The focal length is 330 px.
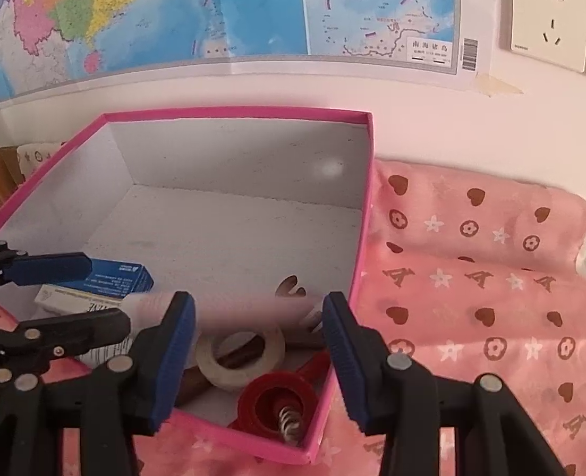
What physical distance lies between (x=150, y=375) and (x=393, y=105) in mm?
279

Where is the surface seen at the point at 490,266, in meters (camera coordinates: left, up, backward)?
(-0.189, -0.029, -0.271)

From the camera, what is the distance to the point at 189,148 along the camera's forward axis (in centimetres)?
31.8

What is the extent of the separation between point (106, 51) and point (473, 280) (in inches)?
18.08

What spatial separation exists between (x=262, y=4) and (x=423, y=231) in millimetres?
257

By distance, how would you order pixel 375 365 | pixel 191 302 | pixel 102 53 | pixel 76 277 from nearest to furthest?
pixel 375 365 < pixel 191 302 < pixel 76 277 < pixel 102 53

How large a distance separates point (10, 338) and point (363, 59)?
303 millimetres

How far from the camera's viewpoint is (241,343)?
0.224m

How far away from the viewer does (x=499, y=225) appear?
280mm

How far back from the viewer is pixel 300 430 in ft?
0.340

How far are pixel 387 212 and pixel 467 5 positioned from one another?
0.205 m

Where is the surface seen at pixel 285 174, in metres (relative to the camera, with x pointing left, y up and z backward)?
(0.007, 0.062, -0.314)

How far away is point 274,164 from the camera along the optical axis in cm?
30.7

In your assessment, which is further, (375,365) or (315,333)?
(315,333)

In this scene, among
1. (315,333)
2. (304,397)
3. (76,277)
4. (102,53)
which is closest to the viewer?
(304,397)

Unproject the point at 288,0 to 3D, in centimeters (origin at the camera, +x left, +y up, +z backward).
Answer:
(-0.2, 19.9, -22.2)

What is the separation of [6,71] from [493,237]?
29.86 inches

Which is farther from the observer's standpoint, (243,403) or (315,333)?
(315,333)

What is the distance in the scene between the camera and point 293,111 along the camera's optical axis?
0.857ft

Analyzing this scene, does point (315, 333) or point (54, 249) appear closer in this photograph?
point (315, 333)

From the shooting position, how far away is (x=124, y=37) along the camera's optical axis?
0.910 feet

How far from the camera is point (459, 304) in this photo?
24.5cm

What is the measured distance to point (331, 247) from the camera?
290 mm
